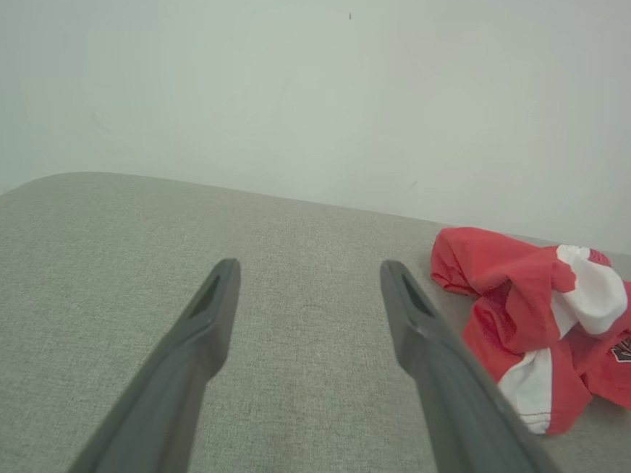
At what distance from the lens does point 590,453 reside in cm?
21.5

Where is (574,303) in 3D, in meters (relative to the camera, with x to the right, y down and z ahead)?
(0.155, 0.040, 0.212)

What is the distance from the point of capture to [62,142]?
61.2 centimetres

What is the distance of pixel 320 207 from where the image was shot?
47.2 centimetres

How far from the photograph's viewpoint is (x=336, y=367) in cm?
23.3

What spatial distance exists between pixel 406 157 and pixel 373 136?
0.240 feet

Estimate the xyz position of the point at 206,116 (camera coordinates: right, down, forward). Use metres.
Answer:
(-0.186, -0.207, 0.606)

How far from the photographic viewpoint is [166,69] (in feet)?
1.875

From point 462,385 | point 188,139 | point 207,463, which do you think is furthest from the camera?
point 188,139

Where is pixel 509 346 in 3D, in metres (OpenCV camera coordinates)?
(0.132, 0.075, 0.239)

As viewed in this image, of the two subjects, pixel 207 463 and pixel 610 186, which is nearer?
pixel 207 463

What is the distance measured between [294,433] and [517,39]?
667 millimetres

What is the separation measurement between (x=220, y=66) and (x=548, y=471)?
0.637m

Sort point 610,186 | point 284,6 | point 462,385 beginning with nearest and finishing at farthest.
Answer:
1. point 462,385
2. point 284,6
3. point 610,186

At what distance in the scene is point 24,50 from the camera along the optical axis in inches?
21.50

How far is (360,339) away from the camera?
0.257 meters

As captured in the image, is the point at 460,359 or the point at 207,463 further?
the point at 207,463

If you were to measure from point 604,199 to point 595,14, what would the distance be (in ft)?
1.108

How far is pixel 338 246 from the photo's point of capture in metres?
0.369

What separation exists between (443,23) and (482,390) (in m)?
0.638

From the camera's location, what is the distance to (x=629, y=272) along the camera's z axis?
466 millimetres

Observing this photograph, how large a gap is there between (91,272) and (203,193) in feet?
0.641

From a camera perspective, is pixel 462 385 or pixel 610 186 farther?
pixel 610 186
